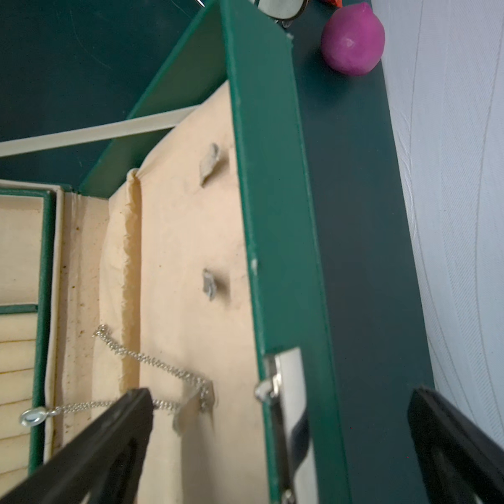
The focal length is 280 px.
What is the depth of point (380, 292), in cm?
37.8
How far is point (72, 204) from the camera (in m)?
0.19
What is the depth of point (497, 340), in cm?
33.2
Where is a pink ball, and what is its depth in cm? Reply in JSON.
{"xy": [353, 39], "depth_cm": 36.0}
